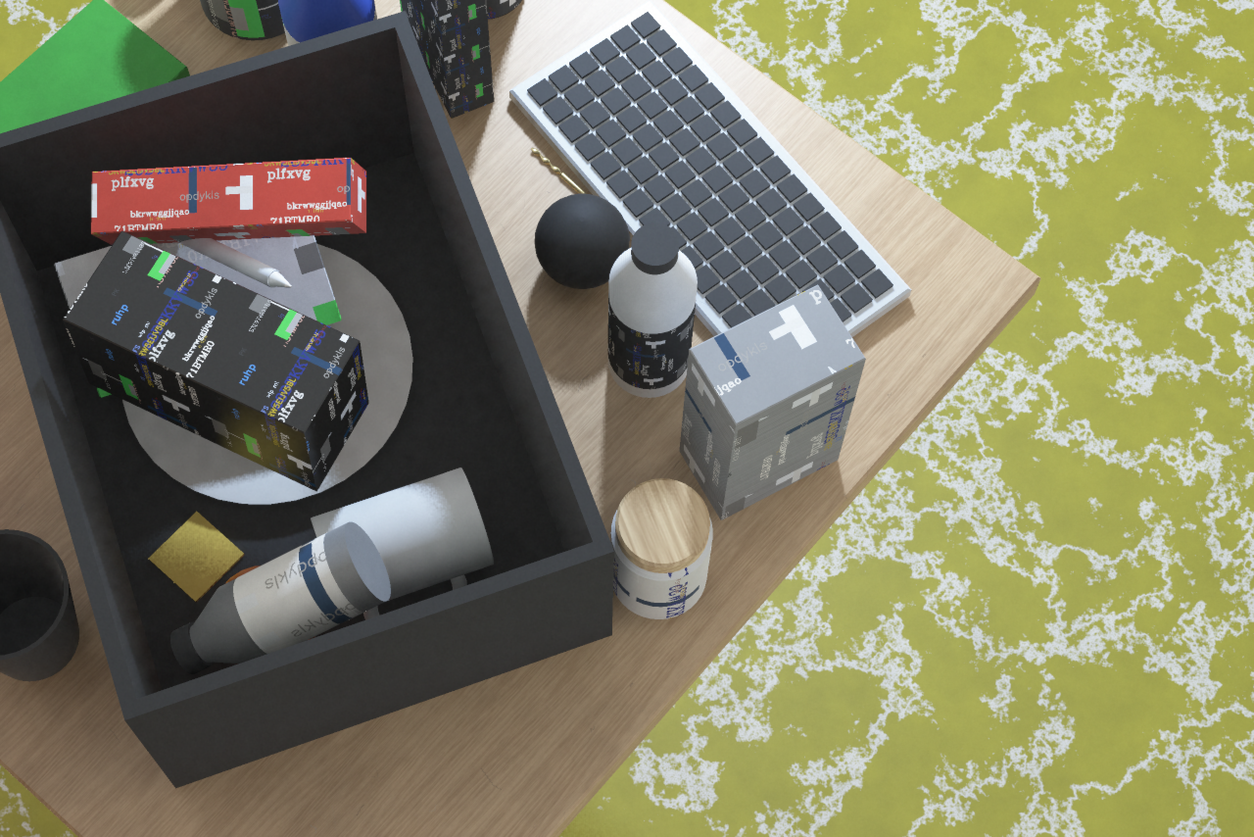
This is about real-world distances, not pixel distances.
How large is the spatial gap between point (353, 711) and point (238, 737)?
77 mm

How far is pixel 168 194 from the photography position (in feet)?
4.661

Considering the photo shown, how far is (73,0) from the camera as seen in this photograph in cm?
259.9

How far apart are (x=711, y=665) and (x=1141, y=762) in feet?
1.468

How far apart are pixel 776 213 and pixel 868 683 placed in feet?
2.734

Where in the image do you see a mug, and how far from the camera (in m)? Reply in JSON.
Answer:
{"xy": [420, 532], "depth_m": 1.418}

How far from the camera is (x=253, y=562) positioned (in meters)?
1.497

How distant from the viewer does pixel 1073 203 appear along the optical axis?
251.4 cm

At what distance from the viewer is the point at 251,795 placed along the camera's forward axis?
1439 millimetres

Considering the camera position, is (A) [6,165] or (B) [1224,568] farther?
(B) [1224,568]

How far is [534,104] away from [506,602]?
441mm

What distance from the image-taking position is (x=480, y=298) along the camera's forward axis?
149.9 centimetres

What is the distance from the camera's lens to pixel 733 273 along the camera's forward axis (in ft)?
5.157

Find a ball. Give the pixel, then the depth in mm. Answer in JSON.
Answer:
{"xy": [581, 240], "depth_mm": 1525}

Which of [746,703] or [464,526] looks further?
[746,703]

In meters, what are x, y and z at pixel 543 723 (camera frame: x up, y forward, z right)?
(-0.200, 1.460, -0.055)

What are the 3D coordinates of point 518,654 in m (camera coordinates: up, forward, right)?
(-0.153, 1.446, -0.070)

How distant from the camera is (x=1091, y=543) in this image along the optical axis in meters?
2.359
